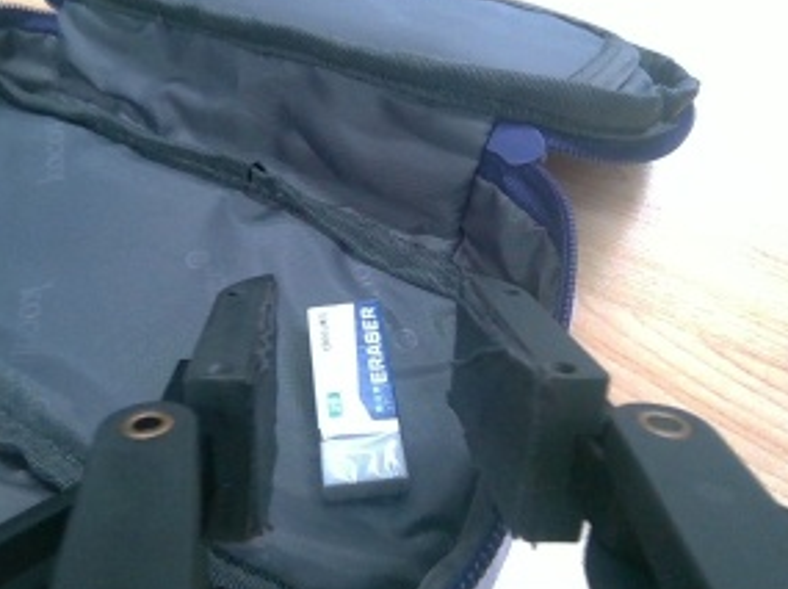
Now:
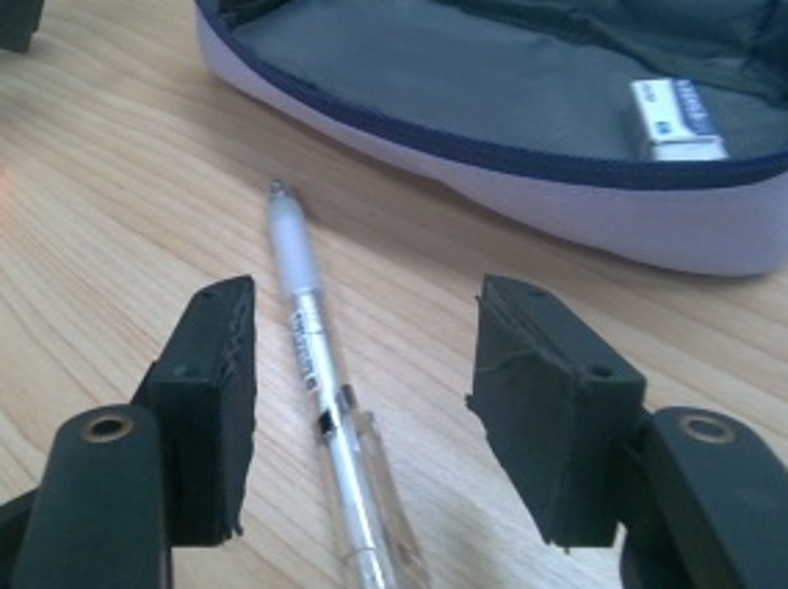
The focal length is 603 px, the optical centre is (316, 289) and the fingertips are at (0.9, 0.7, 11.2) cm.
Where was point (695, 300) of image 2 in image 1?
out of view
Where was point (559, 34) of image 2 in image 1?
[248, 188]
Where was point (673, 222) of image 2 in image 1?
out of view
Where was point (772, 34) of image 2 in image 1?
[476, 221]
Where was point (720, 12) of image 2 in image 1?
[419, 185]
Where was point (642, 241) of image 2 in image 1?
out of view
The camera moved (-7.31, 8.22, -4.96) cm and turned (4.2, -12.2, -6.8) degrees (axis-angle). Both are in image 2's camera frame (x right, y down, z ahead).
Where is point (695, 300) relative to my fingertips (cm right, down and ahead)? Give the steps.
Match in image 1: out of view, so can't triangulate
Depth by eye ~ 15.5 cm
Right of the camera = (x - centre x) * depth / focal length = (695 - 316) * 15.5 / 603 = 9.7 cm
Down from the camera = (y - centre y) * depth / focal length = (300 - 289) * 15.5 / 603 = 0.3 cm
Offset = (right, down, depth) - fingertips = (9.7, 0.3, 15.5) - (0.9, 0.7, 11.2) = (8.8, -0.4, 4.3) cm
Between the fingers? no
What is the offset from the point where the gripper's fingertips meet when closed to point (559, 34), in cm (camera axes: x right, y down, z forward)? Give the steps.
Match in image 1: (248, 188)
Lens distortion: small
Without the rotation = (248, 188) rotated by (-4.2, 12.2, 6.8) degrees = (386, 233)
Parallax in y = 233 - 34 = 199 px
Pixels from centre = 233 - 289 = -56 px
Depth = (focal length * move down - pixels from centre * move ahead) / parallax = (603 * 8.22 - (-56) * (-4.96)) / 199 = (4956.66 - 277.76) / 199 = 4678.9 / 199 = 23.5 cm
Right of the camera = (x - centre x) * depth / focal length = (559 - 316) * 23.5 / 603 = 9.5 cm
Down from the camera = (y - centre y) * depth / focal length = (34 - 289) * 23.5 / 603 = -9.9 cm
Offset = (right, down, depth) - fingertips = (9.5, -9.9, 23.5) - (0.9, 0.7, 11.2) = (8.6, -10.6, 12.3) cm
Between the fingers? no
